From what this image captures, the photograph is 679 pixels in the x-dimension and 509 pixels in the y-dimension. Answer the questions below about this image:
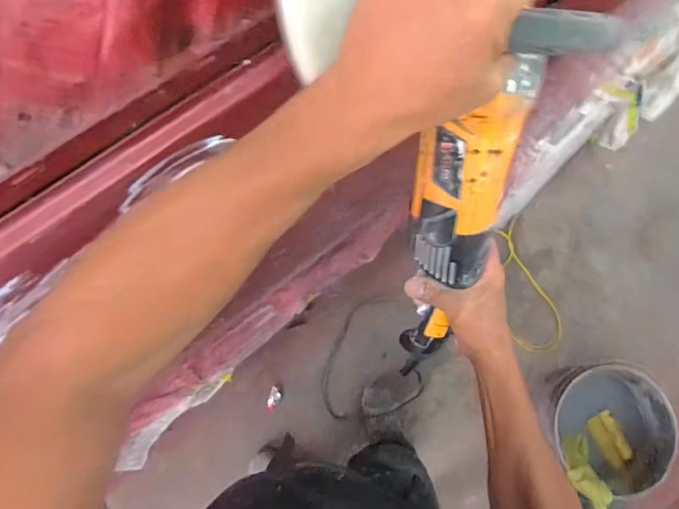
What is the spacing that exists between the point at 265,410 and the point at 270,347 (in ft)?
0.613

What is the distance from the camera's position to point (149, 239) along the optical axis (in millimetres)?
261

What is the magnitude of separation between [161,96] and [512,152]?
31.5cm

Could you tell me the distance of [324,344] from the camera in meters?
1.432

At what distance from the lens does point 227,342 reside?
42.68 inches

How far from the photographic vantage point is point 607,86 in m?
0.820

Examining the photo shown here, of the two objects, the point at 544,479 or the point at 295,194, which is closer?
the point at 295,194

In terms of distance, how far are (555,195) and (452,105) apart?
134.1 cm

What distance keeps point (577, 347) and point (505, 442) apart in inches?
41.72

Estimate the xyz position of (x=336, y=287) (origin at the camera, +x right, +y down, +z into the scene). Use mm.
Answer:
(-2, 103, 1449)

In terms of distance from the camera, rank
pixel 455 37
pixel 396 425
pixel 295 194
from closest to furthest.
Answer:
pixel 455 37, pixel 295 194, pixel 396 425

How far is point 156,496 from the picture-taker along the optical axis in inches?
52.65

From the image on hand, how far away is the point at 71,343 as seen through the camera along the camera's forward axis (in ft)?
0.870

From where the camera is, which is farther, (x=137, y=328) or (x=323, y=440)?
(x=323, y=440)

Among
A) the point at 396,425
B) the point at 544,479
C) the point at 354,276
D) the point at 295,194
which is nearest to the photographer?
the point at 295,194

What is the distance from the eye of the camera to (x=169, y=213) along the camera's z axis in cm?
26.0

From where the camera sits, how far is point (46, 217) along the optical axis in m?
0.422

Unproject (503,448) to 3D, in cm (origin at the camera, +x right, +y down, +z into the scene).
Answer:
(16.2, 19.1, 42.9)

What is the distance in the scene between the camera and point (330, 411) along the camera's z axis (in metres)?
1.378

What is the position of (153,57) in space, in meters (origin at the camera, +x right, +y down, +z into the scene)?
(-0.184, -0.200, 0.493)

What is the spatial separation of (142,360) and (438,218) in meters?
0.248

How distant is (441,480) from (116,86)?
48.45 inches
